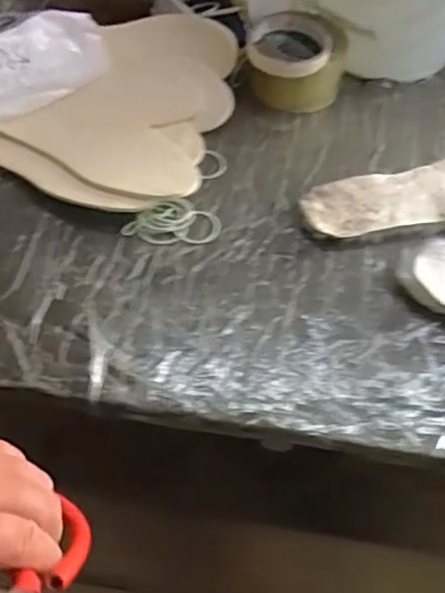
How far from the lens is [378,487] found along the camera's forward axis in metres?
1.03

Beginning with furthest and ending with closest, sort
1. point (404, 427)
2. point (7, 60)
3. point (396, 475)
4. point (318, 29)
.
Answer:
point (396, 475)
point (318, 29)
point (7, 60)
point (404, 427)

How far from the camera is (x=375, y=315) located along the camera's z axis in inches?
22.19

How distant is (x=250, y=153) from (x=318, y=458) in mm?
581

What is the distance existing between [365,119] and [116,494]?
74.6cm

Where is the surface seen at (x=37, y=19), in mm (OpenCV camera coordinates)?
(-190, -285, 621)

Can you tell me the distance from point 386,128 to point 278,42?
0.519 ft

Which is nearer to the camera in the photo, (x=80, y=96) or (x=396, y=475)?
(x=80, y=96)

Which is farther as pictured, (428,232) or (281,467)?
(281,467)

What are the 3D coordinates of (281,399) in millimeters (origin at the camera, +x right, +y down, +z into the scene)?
(48, 84, 510)

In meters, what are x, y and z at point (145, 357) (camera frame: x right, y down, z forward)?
(-0.065, 0.051, 0.519)

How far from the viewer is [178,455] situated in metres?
1.07

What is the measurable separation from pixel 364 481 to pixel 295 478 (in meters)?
0.11

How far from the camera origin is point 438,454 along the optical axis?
19.44 inches

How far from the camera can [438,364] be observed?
1.755 ft

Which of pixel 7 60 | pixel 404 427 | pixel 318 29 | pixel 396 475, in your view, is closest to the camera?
pixel 404 427

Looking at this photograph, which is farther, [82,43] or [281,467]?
[281,467]

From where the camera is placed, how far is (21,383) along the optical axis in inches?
19.64

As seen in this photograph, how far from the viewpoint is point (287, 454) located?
1.05m

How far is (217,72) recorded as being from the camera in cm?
69.6

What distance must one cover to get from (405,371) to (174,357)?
0.642 feet

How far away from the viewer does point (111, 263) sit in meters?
0.57

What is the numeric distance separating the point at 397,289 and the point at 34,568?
1.344 ft
